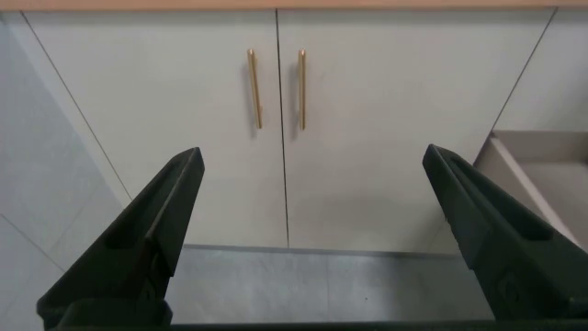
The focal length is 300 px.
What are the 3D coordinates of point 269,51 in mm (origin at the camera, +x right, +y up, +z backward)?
(-35, 185, -472)

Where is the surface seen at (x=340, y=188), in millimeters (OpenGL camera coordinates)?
(113, -47, -690)

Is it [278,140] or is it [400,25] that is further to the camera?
[278,140]

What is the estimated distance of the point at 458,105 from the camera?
52.9 cm

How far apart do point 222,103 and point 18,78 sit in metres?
0.336

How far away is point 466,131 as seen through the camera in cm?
56.7

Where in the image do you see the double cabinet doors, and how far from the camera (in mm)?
[276, 137], 594 mm

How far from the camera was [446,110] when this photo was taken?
537mm

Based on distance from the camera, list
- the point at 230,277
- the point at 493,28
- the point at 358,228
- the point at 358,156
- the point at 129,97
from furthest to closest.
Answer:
the point at 230,277 → the point at 358,228 → the point at 358,156 → the point at 129,97 → the point at 493,28

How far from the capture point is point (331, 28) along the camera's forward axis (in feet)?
1.454

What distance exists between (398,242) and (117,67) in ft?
2.567

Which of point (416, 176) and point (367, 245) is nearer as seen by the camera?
point (416, 176)

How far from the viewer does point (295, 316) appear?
32.69 inches

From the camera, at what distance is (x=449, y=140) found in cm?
58.2

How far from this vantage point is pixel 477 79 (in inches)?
19.43

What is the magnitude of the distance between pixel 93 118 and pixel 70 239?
0.261 m

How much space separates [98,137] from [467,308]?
1.047 meters

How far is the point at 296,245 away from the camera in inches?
33.95
